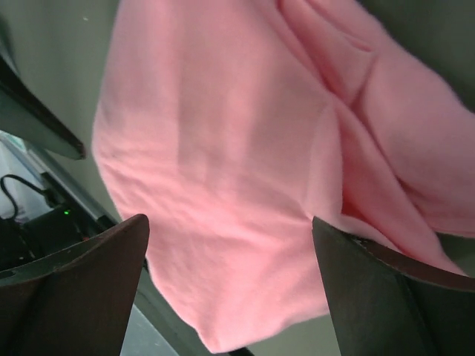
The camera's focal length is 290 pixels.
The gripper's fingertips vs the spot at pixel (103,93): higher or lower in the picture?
lower
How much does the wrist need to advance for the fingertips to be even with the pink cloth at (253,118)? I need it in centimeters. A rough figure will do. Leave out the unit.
3
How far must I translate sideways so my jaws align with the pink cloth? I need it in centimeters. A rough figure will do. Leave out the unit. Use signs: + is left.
-1
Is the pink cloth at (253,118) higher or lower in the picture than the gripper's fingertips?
higher
